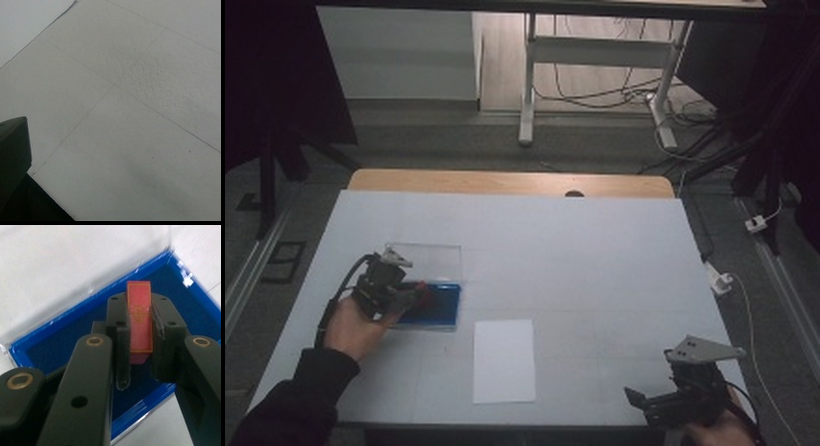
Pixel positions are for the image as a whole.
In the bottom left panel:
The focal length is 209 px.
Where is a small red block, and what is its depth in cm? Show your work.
Position in the image: (138, 321)
Edge pixels: (138, 280), (140, 362)
Apparent size = √((140 − 138)² + (362 − 280)²) = 82 px
Real size ≈ 4.3 cm
Distance from the camera = focal length × real size ÷ apparent size = 209 × 4.3 ÷ 82 = 11.0 cm
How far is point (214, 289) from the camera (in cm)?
16.5
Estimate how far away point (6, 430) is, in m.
0.046
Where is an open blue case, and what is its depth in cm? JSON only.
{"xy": [207, 318], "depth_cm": 14.3}
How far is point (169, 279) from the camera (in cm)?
15.0
